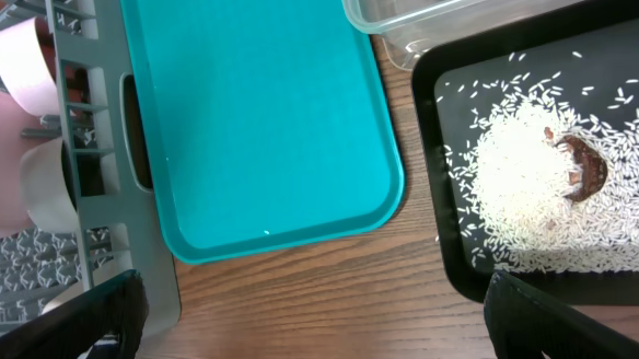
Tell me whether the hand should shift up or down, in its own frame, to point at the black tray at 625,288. Down
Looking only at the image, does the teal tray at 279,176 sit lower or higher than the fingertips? Higher
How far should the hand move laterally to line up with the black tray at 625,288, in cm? Right: 20.3 centimeters
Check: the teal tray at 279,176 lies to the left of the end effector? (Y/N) Y
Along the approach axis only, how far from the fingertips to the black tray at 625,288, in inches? 4.1 inches
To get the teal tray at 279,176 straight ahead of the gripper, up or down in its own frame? Down
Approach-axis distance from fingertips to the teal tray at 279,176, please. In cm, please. 25.8 centimeters
